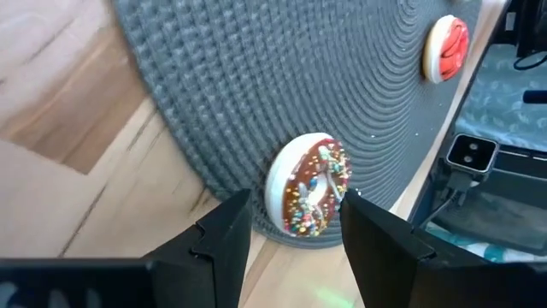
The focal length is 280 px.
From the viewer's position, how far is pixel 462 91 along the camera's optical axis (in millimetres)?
355

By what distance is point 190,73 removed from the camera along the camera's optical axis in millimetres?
86

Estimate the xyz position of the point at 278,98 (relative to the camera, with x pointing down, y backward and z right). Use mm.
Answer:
(-24, -116, 1)

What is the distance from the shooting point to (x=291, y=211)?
0.113 metres

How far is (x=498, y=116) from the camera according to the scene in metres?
1.937

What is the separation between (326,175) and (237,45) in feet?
0.213

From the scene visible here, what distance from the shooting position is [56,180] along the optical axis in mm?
69

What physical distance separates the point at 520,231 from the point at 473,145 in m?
1.875

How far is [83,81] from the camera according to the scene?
0.068m

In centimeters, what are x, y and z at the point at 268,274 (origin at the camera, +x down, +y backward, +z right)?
(6.2, -14.6, -0.4)

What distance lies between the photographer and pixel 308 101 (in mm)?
130

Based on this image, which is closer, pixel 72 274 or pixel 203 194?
pixel 72 274

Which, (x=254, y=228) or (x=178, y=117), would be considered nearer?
(x=178, y=117)

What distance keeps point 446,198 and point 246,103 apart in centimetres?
31.6

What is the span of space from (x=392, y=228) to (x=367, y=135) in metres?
0.122

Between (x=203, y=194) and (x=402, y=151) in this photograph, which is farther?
(x=402, y=151)

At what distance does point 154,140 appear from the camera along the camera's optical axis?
84 mm

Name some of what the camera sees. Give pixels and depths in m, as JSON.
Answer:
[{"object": "brown donut", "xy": [308, 196], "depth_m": 0.118}]
